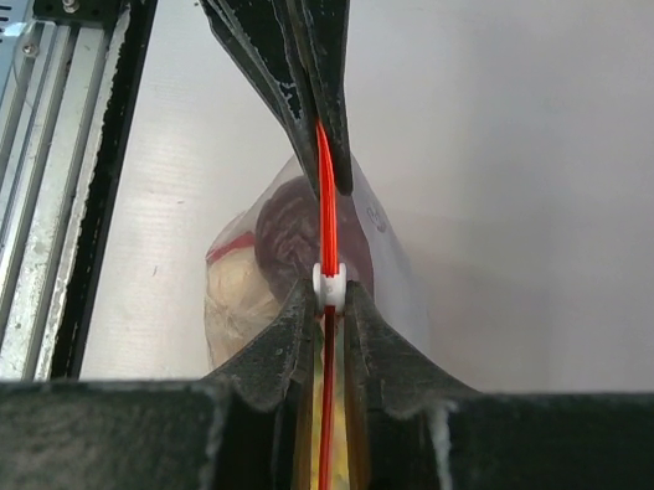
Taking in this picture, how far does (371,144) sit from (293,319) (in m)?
0.310

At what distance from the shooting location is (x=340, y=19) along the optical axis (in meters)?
0.128

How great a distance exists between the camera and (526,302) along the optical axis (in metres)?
0.382

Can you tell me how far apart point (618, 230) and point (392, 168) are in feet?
0.637

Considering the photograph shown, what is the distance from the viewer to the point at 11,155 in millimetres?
398

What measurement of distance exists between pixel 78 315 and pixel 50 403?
38.6cm

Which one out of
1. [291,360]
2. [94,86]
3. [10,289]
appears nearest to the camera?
[291,360]

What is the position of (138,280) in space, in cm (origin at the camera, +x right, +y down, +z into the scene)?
(-14.7, 2.8, 38.1)

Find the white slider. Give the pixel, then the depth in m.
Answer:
[328,285], 0.138 m

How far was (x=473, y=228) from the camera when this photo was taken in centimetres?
39.3

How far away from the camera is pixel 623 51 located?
0.426 meters

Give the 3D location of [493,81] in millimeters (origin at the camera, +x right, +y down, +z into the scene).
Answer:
(146, -144, 418)

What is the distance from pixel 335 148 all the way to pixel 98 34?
0.373 metres

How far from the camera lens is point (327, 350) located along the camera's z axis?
13.7cm

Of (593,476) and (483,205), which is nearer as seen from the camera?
(593,476)

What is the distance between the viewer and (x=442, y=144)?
40.6cm

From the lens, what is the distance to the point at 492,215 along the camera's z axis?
1.295 feet

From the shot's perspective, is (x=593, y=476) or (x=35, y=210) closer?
(x=593, y=476)
